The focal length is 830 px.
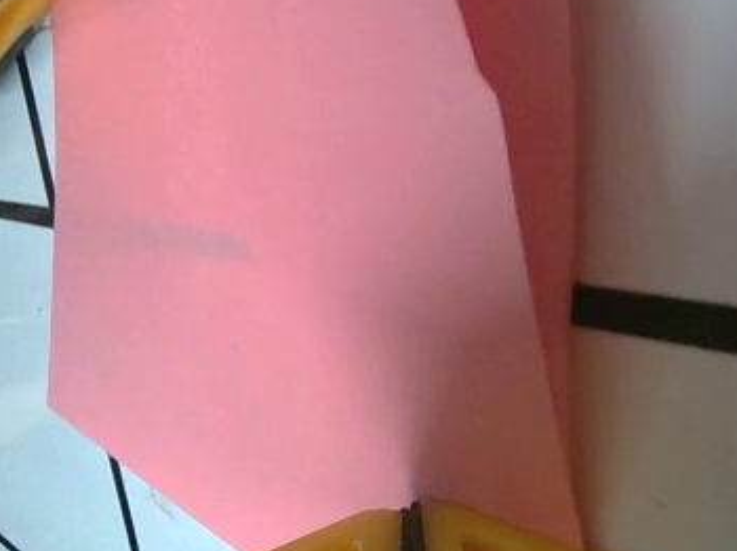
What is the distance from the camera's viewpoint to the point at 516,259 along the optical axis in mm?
73

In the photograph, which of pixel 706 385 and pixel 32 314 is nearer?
pixel 706 385

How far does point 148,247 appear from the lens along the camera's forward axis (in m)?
0.123

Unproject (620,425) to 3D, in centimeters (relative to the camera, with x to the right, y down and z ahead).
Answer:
(2.2, 1.3, 7.2)

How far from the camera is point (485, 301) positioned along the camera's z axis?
77 millimetres

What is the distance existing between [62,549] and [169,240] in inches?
4.59

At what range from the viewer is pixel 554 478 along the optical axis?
78 mm

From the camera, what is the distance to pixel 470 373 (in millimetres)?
81

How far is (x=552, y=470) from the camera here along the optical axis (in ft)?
0.255

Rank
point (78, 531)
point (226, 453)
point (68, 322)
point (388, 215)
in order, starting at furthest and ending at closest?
point (78, 531), point (68, 322), point (226, 453), point (388, 215)

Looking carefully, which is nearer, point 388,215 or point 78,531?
point 388,215

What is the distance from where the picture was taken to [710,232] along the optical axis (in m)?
0.061

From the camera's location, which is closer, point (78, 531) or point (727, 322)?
point (727, 322)

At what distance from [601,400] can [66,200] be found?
0.097 metres

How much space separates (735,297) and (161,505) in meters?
0.116

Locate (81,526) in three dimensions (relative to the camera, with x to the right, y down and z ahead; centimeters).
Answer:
(-6.2, 5.5, 18.5)

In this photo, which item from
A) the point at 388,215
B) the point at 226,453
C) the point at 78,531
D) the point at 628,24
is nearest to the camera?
the point at 628,24

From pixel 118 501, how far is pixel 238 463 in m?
0.054

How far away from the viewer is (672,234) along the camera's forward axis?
0.063 meters

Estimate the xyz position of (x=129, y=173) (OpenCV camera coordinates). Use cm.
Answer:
(-3.4, -1.5, 11.9)

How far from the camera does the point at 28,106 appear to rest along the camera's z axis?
141 millimetres

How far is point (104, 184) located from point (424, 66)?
2.71 inches
